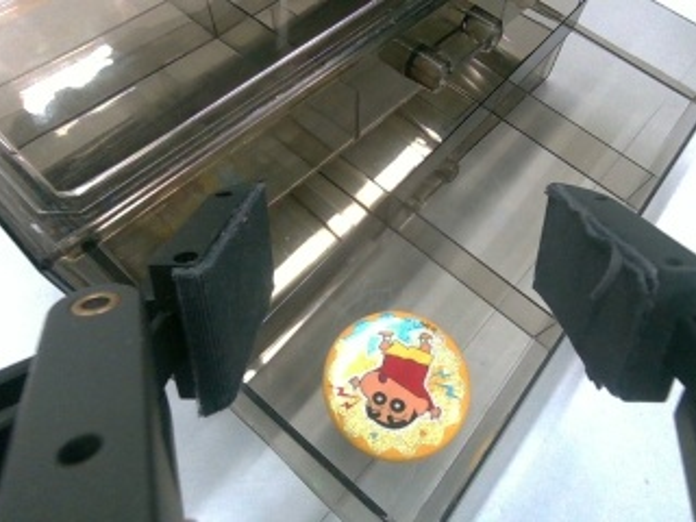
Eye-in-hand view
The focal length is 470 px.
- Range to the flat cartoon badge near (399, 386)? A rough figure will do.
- Roughly 5 inches
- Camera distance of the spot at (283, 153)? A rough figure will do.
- Roughly 5 inches
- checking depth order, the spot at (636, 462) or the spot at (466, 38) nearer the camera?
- The spot at (466, 38)
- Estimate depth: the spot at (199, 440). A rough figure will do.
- Roughly 7 inches
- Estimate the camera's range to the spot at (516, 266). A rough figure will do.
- Roughly 8 inches
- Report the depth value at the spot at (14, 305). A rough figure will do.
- Roughly 8 inches
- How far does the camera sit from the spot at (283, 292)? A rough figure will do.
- Roughly 8 inches
